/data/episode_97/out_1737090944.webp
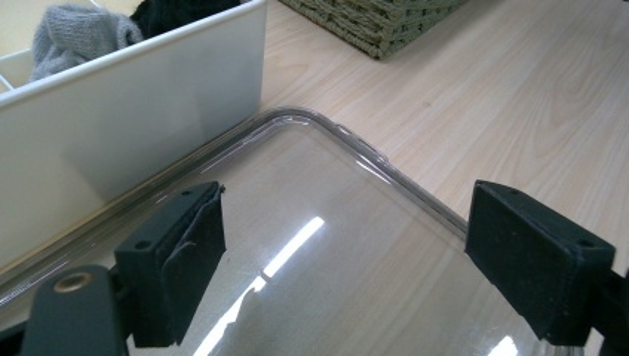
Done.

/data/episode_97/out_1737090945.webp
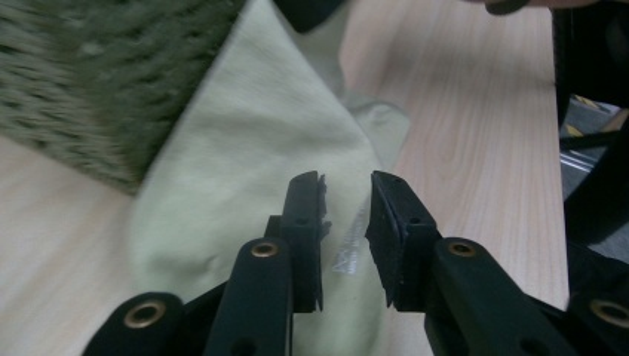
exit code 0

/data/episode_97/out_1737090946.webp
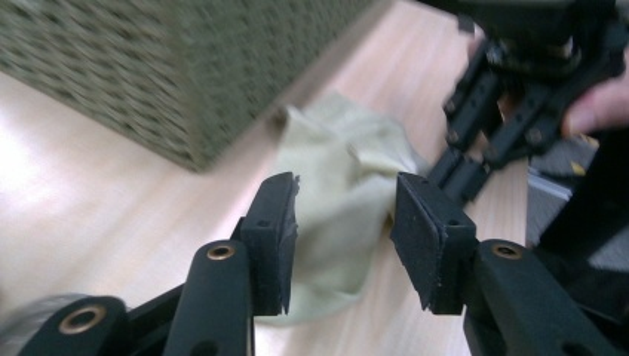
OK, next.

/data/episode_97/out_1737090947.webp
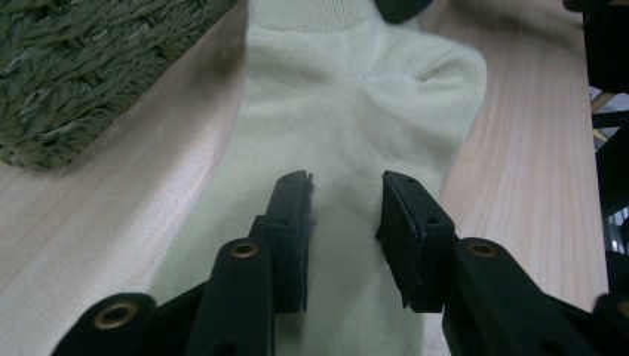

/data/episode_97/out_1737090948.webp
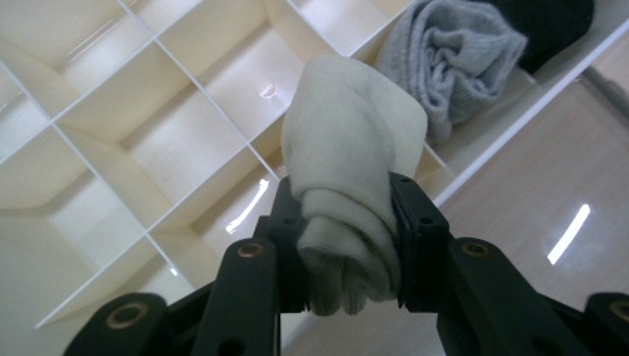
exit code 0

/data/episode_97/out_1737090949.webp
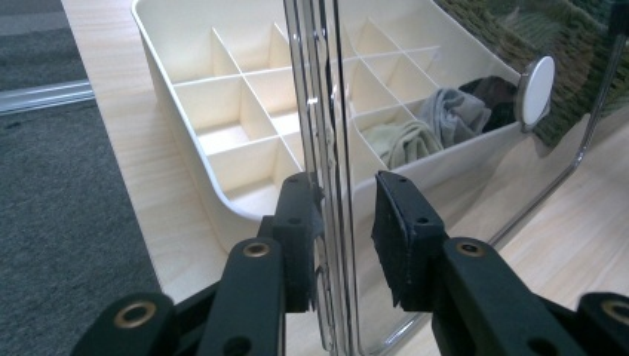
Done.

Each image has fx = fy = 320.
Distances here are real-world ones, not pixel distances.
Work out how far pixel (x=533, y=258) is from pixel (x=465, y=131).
12.6 cm.

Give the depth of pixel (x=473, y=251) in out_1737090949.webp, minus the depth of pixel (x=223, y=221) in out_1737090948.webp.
-11.0 cm.

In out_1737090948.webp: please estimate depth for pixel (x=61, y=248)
17.1 cm.

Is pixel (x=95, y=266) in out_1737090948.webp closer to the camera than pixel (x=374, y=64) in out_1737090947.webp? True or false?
False.

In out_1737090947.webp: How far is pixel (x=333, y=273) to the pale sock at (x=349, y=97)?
7.1 cm.

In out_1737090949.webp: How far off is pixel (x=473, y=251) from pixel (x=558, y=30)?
37.9 cm.

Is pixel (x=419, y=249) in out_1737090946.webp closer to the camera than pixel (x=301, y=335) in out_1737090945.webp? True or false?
True.

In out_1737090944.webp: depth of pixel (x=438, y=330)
14.4 cm.

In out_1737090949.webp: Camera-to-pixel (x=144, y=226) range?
20.8 cm.

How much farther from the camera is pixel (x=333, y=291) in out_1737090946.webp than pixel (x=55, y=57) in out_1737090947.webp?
8.4 cm.

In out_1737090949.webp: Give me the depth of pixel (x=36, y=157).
89.2 cm.

